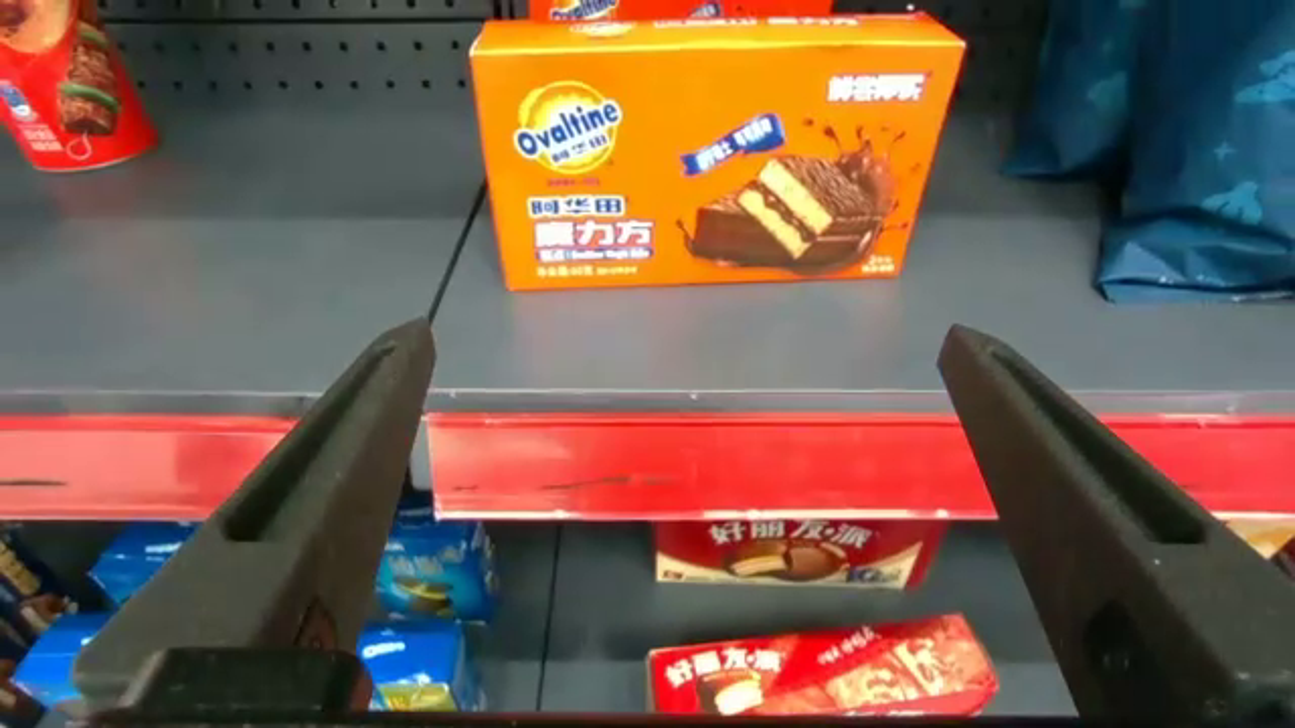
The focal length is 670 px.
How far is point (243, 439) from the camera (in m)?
0.24
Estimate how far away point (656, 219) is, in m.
0.32
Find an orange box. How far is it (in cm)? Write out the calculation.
Pixel: (709, 148)
Edges: (483, 156), (933, 149)
Span in the image = √((933 - 483)² + (156 - 149)²) = 450 px
Physical span ≈ 21.2 cm
Depth = focal length · physical span / span in the image = 670 · 21.2 / 450 = 31.6 cm
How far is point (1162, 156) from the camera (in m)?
0.32
